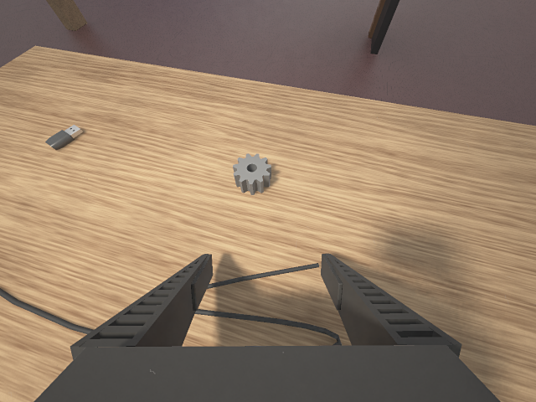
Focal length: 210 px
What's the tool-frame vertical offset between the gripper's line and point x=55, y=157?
2.9 in up.
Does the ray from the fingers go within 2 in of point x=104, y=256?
No.
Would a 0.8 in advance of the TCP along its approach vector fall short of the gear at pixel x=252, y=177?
Yes.
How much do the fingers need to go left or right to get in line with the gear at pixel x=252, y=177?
0.5 in to the left.
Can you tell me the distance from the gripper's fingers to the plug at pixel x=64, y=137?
Approximately 9.9 in.
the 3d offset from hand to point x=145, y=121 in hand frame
5.6 in to the left, 4.5 in up, 4.8 in forward.
